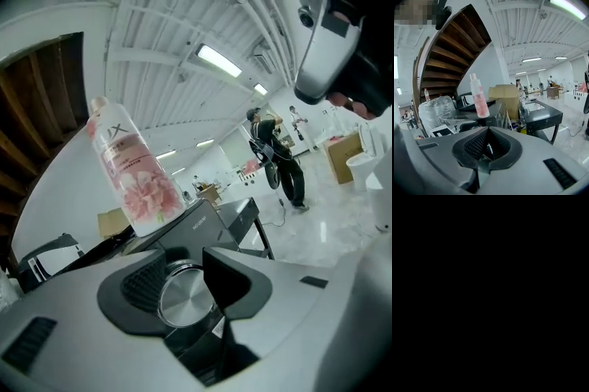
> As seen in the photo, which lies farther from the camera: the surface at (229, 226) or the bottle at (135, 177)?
The surface at (229, 226) is further.
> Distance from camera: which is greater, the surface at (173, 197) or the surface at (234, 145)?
the surface at (234, 145)
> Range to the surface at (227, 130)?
I'd estimate 214.1 inches.
